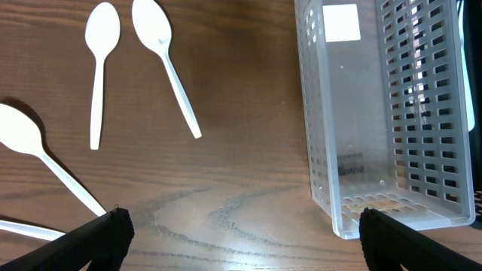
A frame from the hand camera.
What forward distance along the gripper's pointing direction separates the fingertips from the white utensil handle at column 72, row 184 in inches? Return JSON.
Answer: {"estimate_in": 6.0}
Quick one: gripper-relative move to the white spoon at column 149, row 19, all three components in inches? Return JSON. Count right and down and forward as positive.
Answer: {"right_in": -4.3, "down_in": -2.8, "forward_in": 9.5}
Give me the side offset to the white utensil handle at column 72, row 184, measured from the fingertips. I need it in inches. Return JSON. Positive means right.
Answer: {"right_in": -7.6}
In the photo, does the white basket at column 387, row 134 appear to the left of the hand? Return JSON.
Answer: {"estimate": false}
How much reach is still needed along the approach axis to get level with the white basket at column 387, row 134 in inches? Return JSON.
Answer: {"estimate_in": 8.0}
